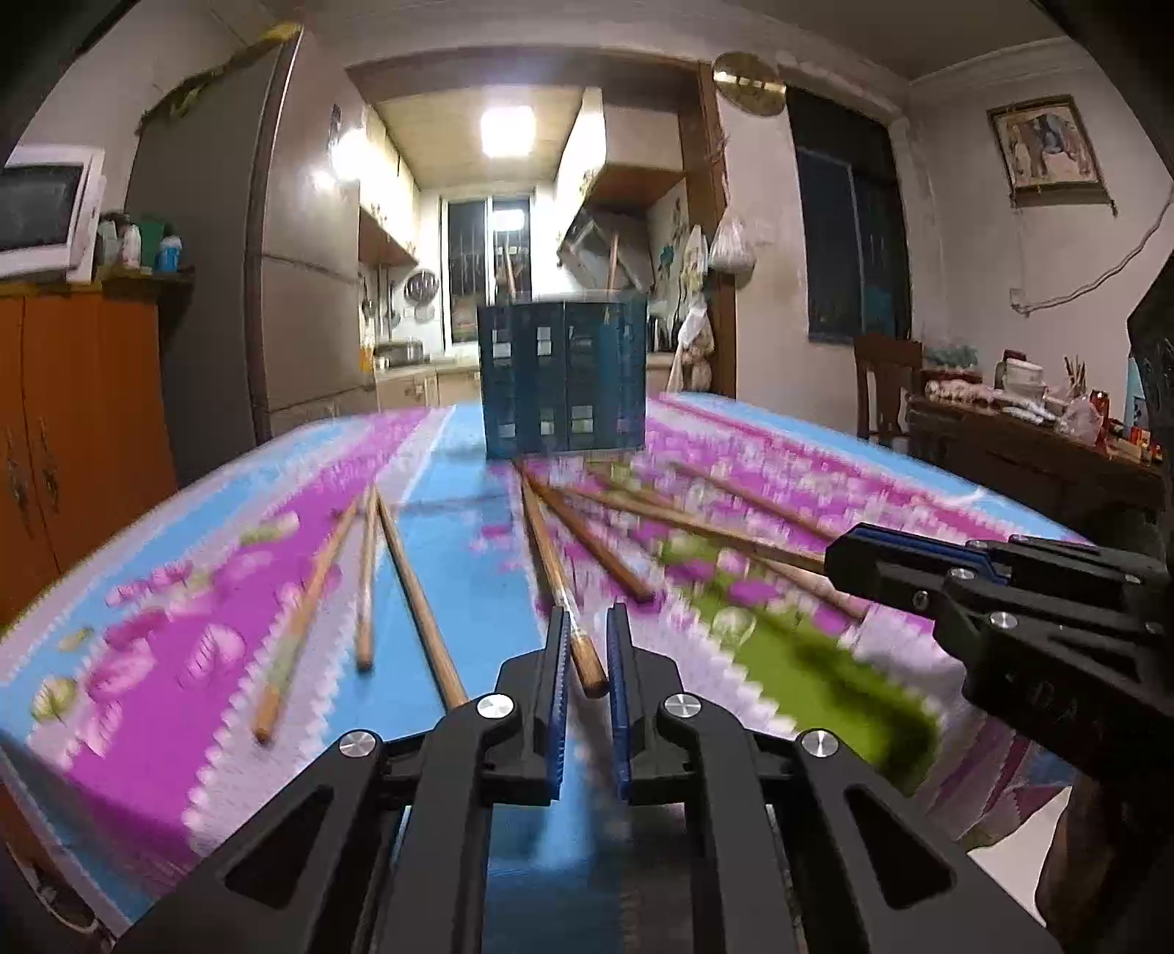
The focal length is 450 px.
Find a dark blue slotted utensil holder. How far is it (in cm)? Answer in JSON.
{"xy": [563, 379], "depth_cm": 36.5}
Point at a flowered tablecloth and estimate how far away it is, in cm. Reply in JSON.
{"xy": [456, 558], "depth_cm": 21.6}
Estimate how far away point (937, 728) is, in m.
0.091
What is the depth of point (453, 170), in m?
2.643
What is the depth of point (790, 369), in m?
1.624
